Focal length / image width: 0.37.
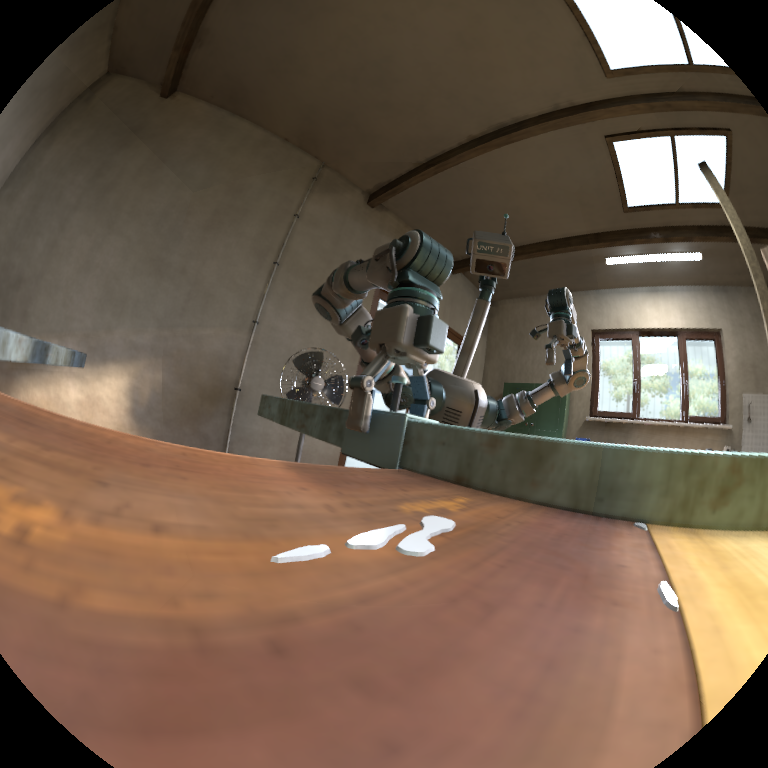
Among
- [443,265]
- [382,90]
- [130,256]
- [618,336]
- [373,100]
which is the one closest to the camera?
[443,265]

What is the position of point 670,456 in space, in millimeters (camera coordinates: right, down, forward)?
(173, 44, 103)

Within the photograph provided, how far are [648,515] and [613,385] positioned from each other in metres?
5.156

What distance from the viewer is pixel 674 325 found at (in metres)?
1.923

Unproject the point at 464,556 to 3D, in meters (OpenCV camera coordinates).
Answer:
(0.026, 0.055, 0.076)

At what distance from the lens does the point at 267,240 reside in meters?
1.693

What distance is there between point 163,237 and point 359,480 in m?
1.942

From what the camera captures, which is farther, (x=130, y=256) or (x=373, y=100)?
(x=373, y=100)

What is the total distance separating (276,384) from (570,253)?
3089mm

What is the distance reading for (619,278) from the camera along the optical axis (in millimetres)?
2336

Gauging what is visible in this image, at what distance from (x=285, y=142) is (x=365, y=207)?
97.4 cm

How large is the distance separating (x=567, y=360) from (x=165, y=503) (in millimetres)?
871

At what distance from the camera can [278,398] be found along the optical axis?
1.648 ft

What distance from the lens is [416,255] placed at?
0.997 ft

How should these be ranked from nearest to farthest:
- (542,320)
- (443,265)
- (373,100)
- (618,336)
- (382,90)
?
(443,265), (382,90), (373,100), (618,336), (542,320)

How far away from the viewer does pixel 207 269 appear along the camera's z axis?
4.705ft

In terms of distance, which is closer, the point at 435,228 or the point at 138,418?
the point at 138,418

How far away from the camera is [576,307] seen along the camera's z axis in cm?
291.8

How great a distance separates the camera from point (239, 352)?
162.9 centimetres

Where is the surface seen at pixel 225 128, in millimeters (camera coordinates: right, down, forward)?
(-1218, -1963, 1286)

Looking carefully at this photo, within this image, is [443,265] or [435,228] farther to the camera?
[435,228]

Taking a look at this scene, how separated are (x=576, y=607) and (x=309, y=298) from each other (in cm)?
211.8

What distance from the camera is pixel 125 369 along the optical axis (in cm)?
112.7
